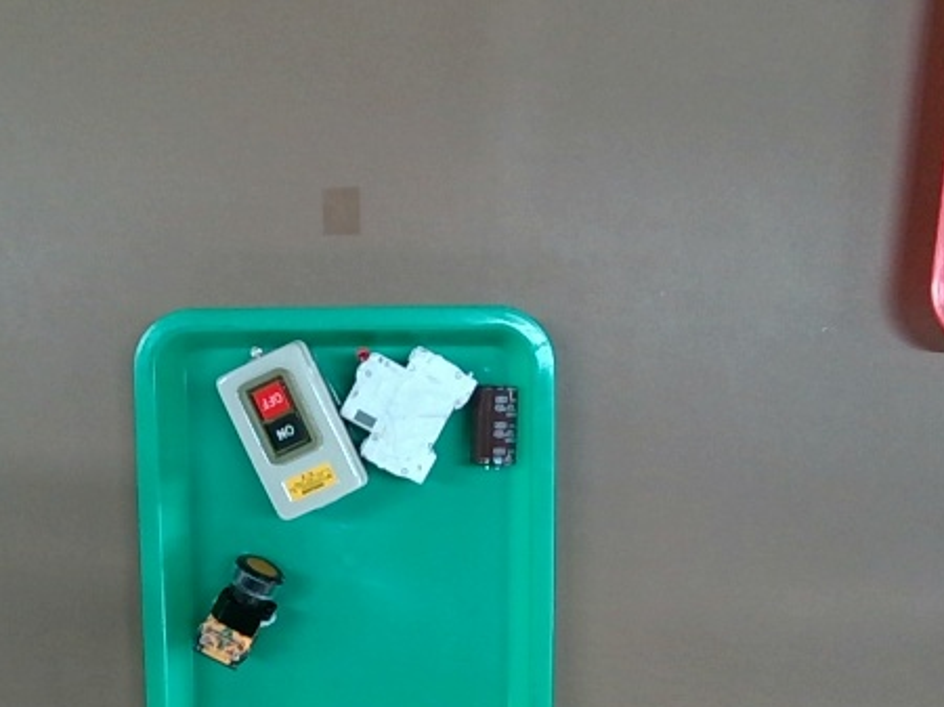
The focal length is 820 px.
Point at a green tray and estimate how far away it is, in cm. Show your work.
Pixel: (393, 695)
Opposite edges: (141, 563), (552, 559)
Apparent span = sqrt((552 - 141)^2 + (563 - 559)^2) = 411 px
Physical span: about 26.3 cm
Depth = focal length * physical span / apparent span = 820 * 26.3 / 411 = 52.5 cm
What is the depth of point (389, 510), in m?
0.542
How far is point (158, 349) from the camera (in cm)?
50.7
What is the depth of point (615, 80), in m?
0.519
